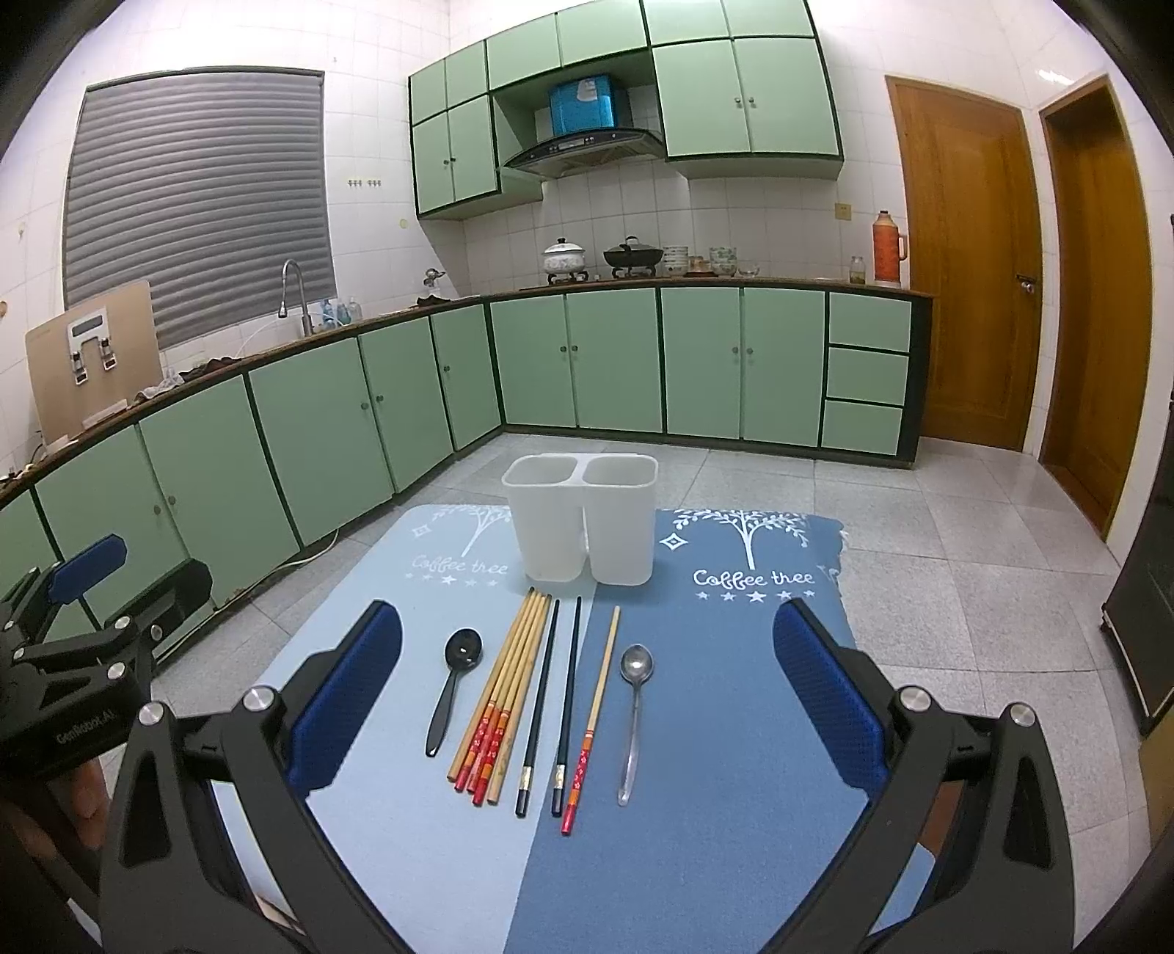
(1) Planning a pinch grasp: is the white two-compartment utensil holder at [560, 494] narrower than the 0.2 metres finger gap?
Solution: Yes.
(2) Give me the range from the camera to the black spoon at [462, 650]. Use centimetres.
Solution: About 38.3 centimetres from the camera.
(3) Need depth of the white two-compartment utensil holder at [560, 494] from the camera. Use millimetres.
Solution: Its depth is about 430 millimetres.
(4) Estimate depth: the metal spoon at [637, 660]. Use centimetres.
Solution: The metal spoon at [637, 660] sits about 36.7 centimetres away.
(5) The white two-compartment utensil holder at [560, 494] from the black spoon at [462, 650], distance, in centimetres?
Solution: approx 17.5 centimetres
